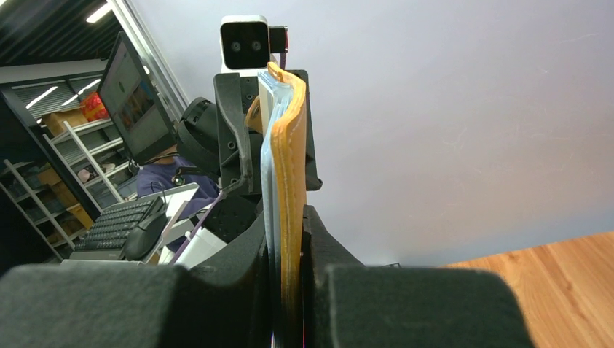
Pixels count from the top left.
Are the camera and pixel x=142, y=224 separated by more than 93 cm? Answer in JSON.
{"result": false}
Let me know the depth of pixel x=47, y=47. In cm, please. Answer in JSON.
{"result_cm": 364.2}
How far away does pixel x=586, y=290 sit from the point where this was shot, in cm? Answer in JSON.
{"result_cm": 49.8}
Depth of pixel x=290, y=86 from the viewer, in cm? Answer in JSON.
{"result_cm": 10.5}
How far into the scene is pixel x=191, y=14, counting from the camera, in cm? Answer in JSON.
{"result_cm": 62.5}
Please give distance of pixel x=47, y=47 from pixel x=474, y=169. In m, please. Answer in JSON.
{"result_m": 4.788}
